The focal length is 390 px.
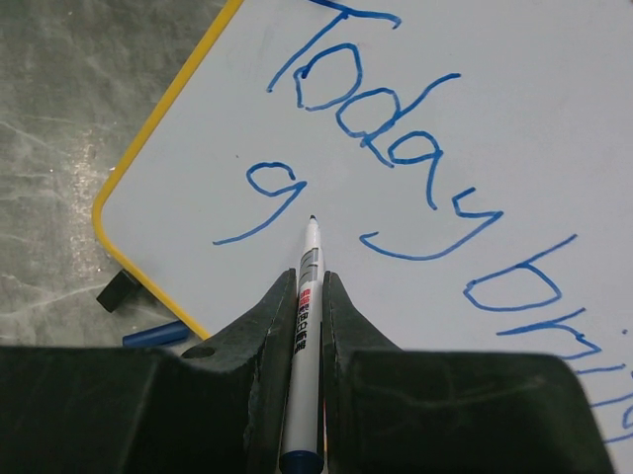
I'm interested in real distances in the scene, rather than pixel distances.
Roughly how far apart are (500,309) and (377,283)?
0.066m

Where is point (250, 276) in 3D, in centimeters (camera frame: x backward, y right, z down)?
(-22.6, -4.3, 2.4)

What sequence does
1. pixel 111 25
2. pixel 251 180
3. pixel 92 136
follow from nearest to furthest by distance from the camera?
pixel 251 180, pixel 92 136, pixel 111 25

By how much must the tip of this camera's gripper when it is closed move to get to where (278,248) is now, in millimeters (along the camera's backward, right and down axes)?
(-69, -20, -11)

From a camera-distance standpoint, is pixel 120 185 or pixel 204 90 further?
pixel 120 185

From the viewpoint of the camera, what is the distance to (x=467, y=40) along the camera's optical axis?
17.2cm

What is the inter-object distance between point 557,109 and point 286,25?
13.1cm

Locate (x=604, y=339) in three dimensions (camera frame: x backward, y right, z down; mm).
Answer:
(-198, 144, 53)

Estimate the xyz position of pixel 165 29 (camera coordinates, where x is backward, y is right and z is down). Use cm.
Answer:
(-30.5, -12.6, -16.4)

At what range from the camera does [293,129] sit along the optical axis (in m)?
0.198

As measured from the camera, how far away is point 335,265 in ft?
0.702

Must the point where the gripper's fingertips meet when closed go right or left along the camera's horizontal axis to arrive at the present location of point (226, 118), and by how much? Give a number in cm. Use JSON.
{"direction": "left", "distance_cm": 4.6}

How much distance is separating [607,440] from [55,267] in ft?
1.133

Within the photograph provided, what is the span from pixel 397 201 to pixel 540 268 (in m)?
0.079

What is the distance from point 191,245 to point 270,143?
0.255 feet

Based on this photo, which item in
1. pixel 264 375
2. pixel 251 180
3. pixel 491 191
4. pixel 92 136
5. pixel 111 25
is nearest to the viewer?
pixel 264 375

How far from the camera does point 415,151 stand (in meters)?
0.190

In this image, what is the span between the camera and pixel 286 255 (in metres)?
0.218

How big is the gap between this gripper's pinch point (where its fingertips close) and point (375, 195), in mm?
71

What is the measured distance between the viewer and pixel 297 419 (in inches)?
3.67

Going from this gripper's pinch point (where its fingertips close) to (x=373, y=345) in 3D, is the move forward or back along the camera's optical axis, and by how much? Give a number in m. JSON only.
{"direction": "back", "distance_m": 0.066}

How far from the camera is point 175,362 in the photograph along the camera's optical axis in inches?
1.57

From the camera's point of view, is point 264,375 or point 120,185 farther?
point 120,185

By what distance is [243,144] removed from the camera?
205mm

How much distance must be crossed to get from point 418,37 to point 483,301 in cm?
13.5

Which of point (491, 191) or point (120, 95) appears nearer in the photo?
point (491, 191)

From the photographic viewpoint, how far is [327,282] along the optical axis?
0.136 meters
